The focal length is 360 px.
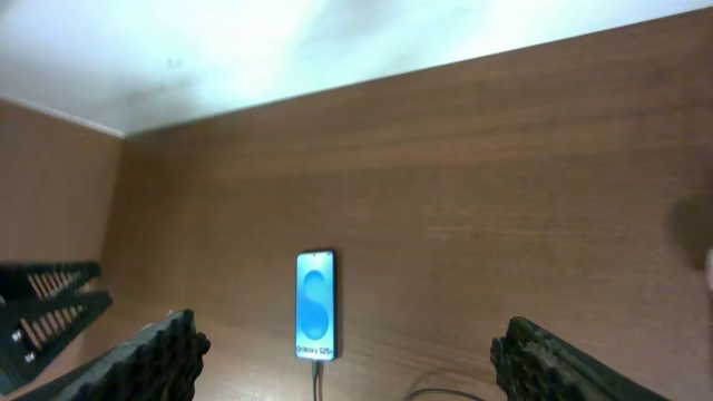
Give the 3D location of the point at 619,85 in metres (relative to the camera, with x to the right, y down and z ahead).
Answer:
(0.301, -0.129, 0.404)

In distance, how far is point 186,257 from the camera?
2.486 ft

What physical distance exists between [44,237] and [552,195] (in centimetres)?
107.2

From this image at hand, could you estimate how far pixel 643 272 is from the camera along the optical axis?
1.178 ft

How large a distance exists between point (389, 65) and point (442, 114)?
0.12 metres

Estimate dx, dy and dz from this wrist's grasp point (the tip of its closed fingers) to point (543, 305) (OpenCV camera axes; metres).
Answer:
(0.211, 0.083, 0.304)

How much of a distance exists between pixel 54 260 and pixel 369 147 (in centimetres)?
84.4

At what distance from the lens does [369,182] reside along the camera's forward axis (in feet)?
1.82

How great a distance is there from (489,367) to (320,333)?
0.24 m

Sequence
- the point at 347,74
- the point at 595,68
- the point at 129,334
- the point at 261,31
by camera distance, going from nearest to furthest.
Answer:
the point at 595,68, the point at 261,31, the point at 347,74, the point at 129,334

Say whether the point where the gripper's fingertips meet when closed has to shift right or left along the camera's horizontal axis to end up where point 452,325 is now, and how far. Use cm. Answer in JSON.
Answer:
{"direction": "right", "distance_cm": 12.3}

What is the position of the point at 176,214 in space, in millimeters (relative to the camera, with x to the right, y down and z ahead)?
(-398, 34, 812)

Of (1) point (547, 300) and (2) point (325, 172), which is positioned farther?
(2) point (325, 172)

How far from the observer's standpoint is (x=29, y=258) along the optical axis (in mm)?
835

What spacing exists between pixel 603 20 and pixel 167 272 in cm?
86.6

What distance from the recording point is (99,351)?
33.99 inches

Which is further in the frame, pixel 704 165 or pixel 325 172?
pixel 325 172

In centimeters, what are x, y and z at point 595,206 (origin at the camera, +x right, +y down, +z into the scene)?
(26.5, 0.8, 39.3)

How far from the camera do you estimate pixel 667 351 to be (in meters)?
0.34

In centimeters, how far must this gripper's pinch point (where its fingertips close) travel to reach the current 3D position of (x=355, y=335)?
44.6

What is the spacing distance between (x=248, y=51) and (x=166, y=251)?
49.7cm

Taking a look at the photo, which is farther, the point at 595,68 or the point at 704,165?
the point at 595,68

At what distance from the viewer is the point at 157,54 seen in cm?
57.9

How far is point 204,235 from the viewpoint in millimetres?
742

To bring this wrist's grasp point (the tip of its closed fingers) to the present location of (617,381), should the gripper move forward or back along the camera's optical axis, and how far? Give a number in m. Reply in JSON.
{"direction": "back", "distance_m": 0.035}

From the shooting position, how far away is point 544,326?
0.39 m

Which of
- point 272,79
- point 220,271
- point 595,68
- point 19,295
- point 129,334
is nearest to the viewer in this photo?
point 19,295
